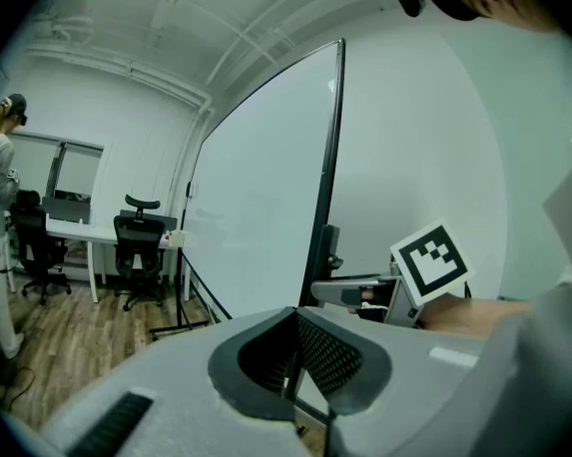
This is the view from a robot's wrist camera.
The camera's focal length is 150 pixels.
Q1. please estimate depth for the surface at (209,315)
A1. 1440 millimetres

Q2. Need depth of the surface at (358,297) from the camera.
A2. 162 millimetres

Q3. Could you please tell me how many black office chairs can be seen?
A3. Two black office chairs can be seen.

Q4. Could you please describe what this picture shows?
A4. A wide-angle view past a gripper's dark, textured fingers shows a room with a large whiteboard, a black-and-white square marker, a desk with black chairs, and a person standing at the left edge.

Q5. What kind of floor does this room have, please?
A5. The room has a wood-look plank floor.

